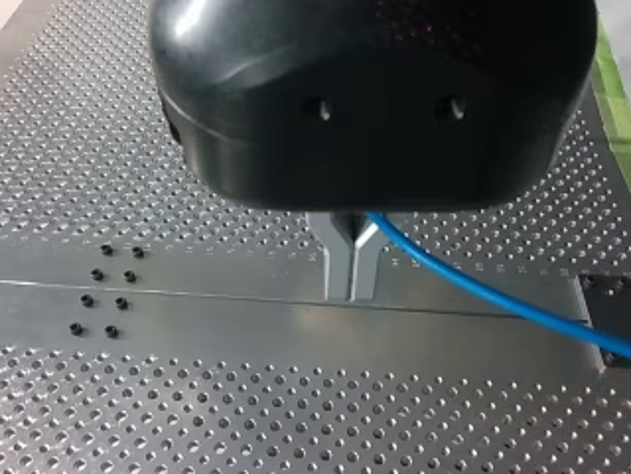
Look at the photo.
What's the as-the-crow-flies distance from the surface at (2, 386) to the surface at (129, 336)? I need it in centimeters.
Roughly 10.3 cm.

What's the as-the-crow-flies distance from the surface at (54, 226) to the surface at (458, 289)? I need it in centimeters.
Roughly 39.7 cm.

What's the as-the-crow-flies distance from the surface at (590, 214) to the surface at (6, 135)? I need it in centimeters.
Roughly 64.5 cm.

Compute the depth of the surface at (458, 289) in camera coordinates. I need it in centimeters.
Roughly 55.6 cm.

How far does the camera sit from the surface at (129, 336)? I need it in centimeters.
Roughly 50.9 cm.

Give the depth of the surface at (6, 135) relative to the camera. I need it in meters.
Roughly 0.683 m.

